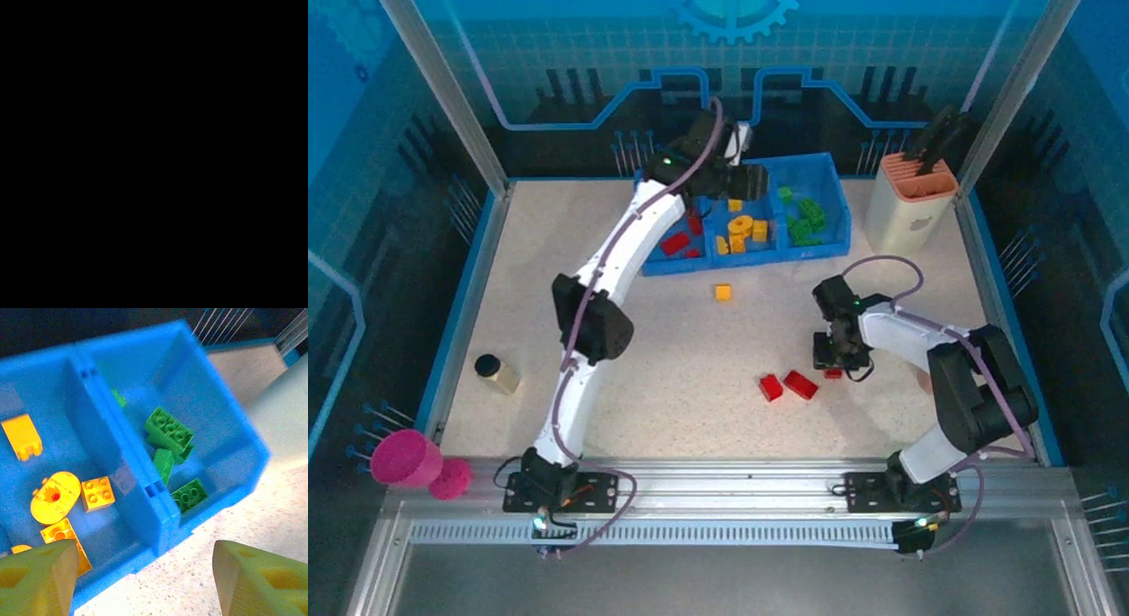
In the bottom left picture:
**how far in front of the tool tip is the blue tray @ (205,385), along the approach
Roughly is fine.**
Looks like 26 centimeters.

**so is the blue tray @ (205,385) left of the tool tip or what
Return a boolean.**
false

